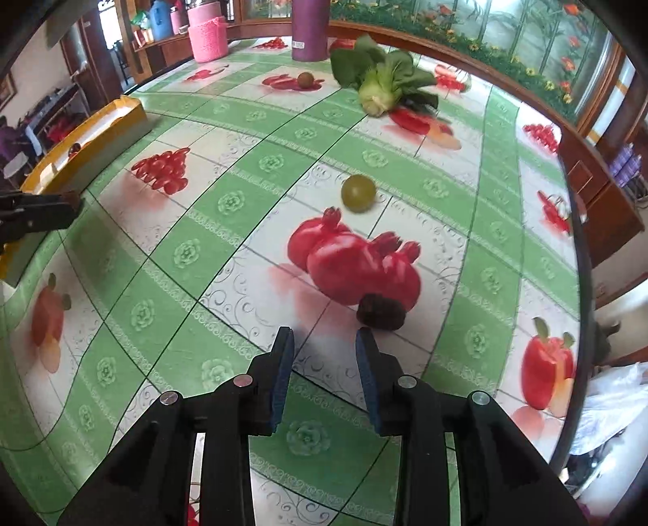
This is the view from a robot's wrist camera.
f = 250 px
Measure the dark wrinkled fruit near (380, 310) to the printed pomegranate near (357, 266), straight line. Roughly is fine. Use a full sentence.

In the real scene, the dark wrinkled fruit and the printed pomegranate are separated by 3 cm, point to point.

How far away from the viewer does the green grape sit? Roughly is fine. Use a full sentence.

By my estimate, the green grape is 15 cm from the camera.

In terms of depth, which comes first from the camera: the bok choy or the printed pomegranate? Use a full sentence.

From the camera's viewpoint, the closer of the bok choy and the printed pomegranate is the printed pomegranate.

